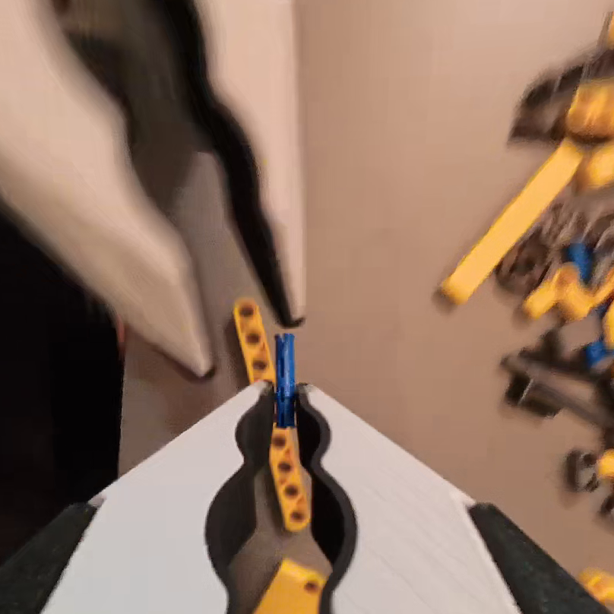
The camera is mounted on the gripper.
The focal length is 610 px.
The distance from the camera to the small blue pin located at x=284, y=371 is 148 millimetres.
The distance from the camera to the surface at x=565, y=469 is 196 millimetres.
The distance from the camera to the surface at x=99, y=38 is 197 millimetres.
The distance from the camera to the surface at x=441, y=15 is 210 millimetres.
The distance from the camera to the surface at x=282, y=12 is 138 millimetres.
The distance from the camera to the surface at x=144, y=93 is 199 millimetres.
